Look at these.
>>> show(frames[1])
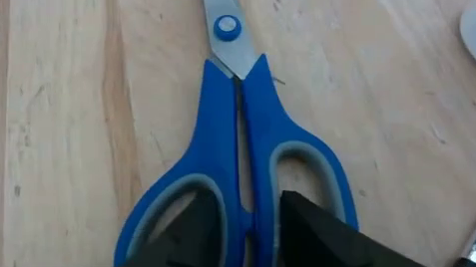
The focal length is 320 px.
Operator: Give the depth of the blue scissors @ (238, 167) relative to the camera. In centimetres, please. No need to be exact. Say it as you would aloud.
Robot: ten centimetres
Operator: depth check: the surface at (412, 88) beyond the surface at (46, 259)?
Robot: yes
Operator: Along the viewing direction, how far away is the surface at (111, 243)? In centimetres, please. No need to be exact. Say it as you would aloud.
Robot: nine centimetres
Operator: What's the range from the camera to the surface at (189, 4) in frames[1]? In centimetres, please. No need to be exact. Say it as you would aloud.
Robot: twelve centimetres
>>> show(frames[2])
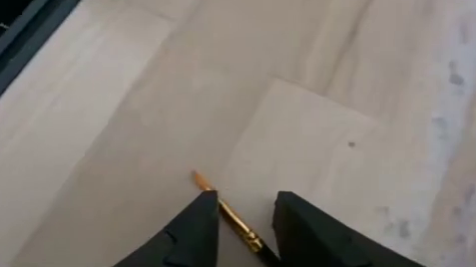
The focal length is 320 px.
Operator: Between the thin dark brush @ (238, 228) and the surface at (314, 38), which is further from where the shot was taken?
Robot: the surface at (314, 38)
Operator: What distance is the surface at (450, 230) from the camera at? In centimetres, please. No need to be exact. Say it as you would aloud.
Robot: nine centimetres
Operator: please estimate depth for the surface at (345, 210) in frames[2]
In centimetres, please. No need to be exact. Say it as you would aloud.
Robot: nine centimetres
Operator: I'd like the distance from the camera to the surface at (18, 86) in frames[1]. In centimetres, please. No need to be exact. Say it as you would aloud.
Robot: ten centimetres
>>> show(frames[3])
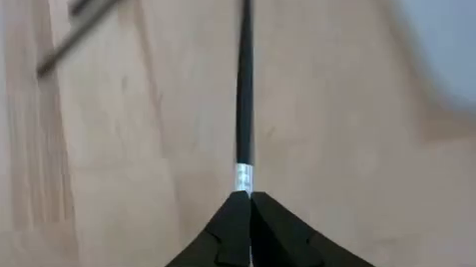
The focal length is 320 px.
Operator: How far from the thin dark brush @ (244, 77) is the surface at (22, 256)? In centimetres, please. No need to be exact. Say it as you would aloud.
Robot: thirteen centimetres
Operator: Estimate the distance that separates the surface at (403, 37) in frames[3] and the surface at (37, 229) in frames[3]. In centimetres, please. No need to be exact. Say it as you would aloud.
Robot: twenty-two centimetres
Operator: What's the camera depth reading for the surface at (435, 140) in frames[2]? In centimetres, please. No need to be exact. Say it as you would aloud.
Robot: ten centimetres
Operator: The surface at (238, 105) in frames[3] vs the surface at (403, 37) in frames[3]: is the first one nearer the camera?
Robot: yes
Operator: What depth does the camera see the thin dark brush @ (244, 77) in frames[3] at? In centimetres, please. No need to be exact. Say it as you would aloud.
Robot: seventeen centimetres
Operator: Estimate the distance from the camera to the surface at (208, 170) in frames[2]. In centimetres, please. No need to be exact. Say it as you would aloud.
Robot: nine centimetres
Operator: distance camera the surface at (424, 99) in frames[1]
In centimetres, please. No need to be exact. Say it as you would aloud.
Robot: eleven centimetres
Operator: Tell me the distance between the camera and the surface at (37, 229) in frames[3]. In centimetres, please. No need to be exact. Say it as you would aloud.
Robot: thirteen centimetres
